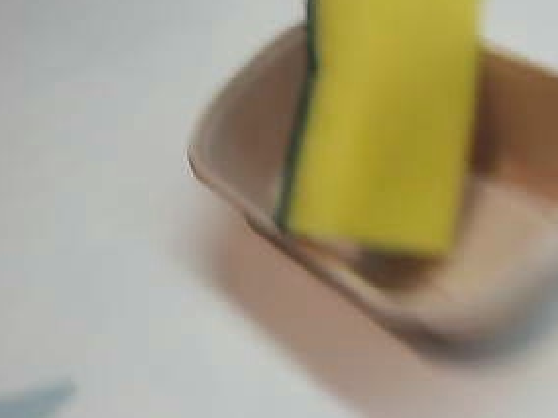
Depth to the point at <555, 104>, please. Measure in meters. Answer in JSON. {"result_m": 0.323}
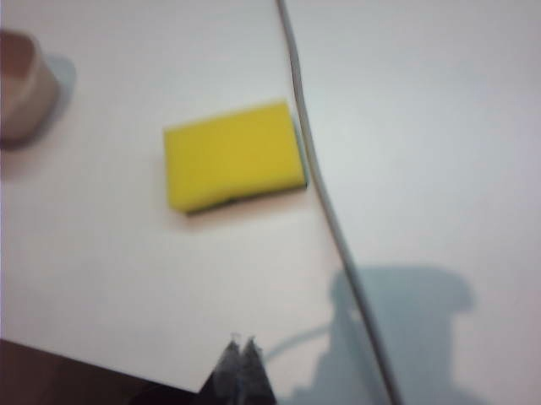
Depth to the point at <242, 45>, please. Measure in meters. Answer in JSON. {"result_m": 0.371}
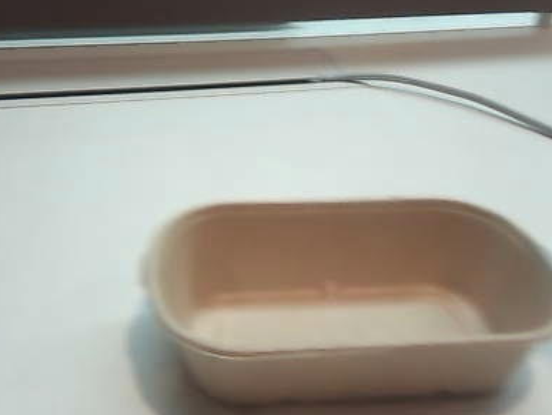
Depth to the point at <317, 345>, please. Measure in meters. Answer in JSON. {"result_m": 0.250}
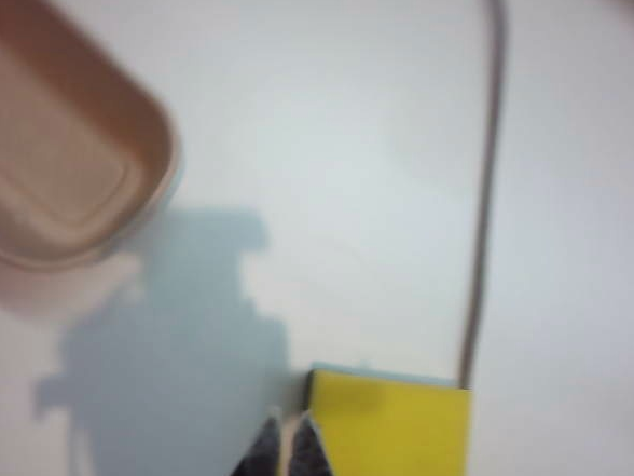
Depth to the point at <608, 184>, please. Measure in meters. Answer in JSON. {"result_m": 0.387}
